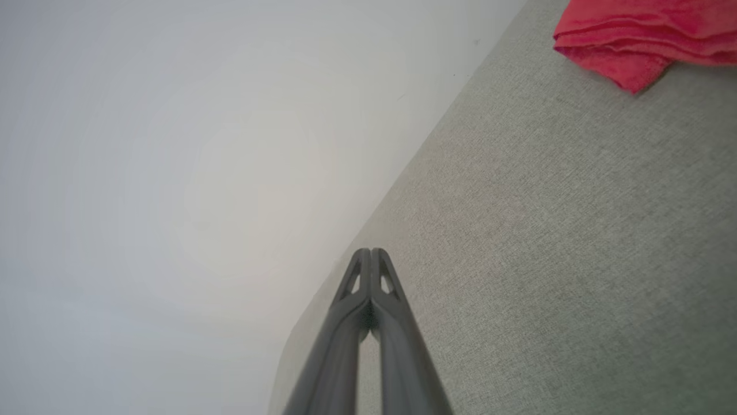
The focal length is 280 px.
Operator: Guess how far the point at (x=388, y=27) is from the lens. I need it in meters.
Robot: I'd say 0.497 m.
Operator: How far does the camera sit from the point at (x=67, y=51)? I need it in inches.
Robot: Approximately 17.5 in.
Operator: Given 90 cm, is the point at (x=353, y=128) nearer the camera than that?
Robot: yep
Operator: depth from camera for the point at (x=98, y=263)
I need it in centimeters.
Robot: It's about 69.5 cm away.
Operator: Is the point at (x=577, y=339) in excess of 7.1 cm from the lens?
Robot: yep
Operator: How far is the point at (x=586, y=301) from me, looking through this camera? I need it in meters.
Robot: Somewhere near 0.141 m.
